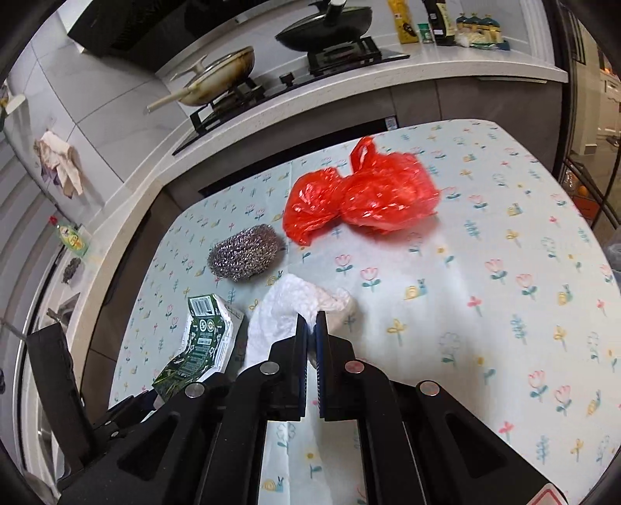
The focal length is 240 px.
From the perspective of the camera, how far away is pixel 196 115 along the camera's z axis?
2.127ft

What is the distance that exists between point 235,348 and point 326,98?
1.657 ft

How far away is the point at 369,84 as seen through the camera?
0.41 m

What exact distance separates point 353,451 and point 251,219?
0.30 metres

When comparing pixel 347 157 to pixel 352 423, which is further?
pixel 347 157

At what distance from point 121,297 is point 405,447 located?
600mm

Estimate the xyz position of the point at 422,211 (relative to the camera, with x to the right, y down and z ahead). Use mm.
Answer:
(81, -37, 162)

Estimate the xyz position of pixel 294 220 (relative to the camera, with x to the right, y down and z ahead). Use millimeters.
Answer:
(-18, -41, 244)

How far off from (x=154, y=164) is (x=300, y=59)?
2.380 ft

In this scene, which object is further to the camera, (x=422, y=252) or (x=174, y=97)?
(x=174, y=97)

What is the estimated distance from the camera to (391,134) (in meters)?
0.32

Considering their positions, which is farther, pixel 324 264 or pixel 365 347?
pixel 324 264

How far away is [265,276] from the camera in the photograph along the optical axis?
0.25m

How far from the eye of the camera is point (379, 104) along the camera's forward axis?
45.5 cm

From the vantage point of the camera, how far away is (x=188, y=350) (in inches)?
7.97

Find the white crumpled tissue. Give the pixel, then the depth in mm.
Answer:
(287, 311), 143 mm

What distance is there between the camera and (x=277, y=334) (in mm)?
150

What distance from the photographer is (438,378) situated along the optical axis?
13.2cm
